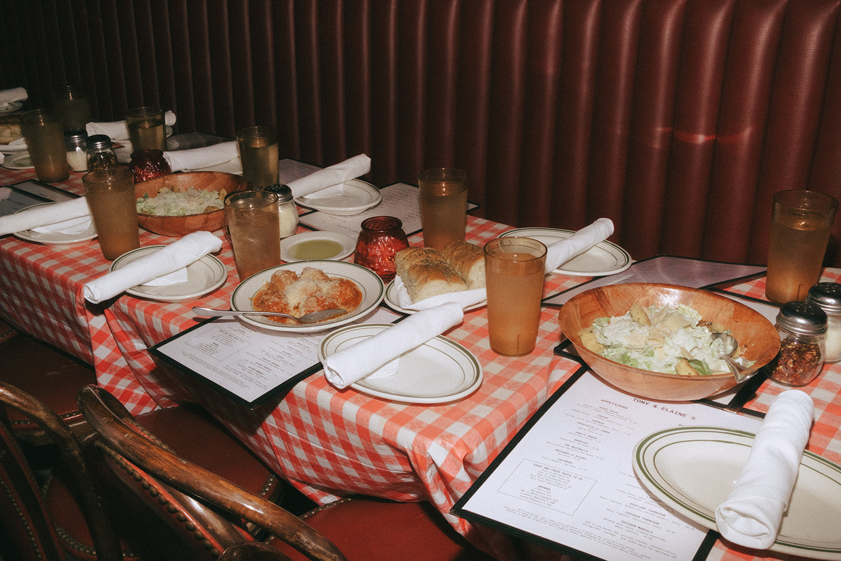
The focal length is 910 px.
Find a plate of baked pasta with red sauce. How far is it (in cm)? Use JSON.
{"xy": [308, 294], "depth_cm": 139.5}
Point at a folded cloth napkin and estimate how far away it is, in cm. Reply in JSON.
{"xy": [768, 473], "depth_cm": 97.3}
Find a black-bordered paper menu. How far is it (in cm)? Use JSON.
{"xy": [250, 355], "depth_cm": 128.9}
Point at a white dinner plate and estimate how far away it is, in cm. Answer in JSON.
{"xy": [416, 368], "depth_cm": 124.4}
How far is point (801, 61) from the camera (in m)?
1.786
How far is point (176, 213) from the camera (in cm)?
174.8
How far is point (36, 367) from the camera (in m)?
1.880
